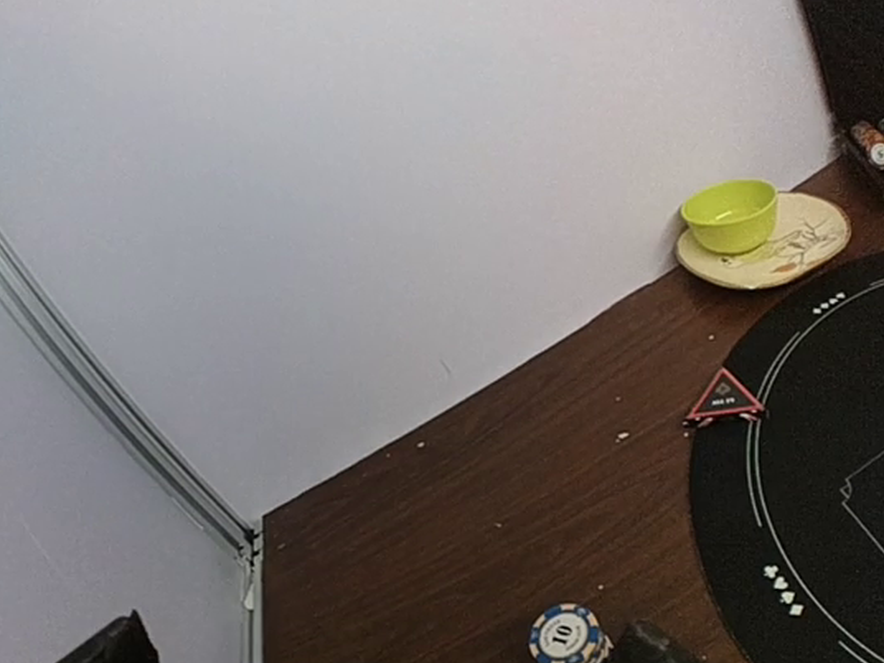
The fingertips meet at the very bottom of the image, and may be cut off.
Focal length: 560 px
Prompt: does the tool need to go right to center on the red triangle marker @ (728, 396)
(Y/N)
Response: Y

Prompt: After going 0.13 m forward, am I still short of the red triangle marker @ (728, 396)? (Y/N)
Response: Y

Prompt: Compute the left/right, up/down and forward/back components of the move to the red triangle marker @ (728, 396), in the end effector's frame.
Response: 0.275 m to the right, then 0.087 m down, then 0.275 m forward

